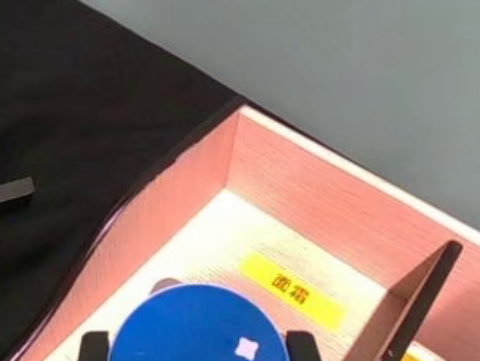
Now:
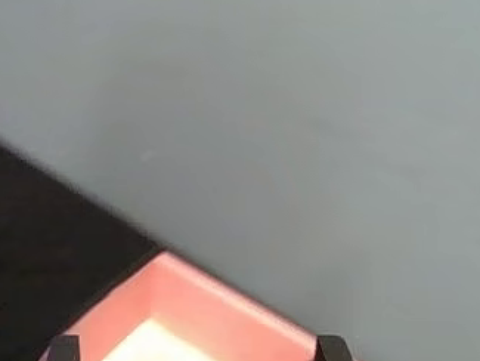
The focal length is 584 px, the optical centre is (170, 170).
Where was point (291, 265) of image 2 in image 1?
[401, 118]
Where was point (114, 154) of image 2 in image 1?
out of view
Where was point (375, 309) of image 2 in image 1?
out of view
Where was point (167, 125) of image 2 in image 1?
out of view
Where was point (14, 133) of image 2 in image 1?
out of view
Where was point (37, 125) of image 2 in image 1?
out of view
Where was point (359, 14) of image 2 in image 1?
out of view
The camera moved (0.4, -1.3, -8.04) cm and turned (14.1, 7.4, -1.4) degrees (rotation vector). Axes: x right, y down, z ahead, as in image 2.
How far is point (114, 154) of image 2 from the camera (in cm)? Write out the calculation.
In image 1: out of view, so can't triangulate
Estimated depth ~ 58.2 cm
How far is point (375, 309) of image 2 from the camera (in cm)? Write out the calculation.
In image 1: out of view, so can't triangulate
Estimated depth ~ 46.6 cm
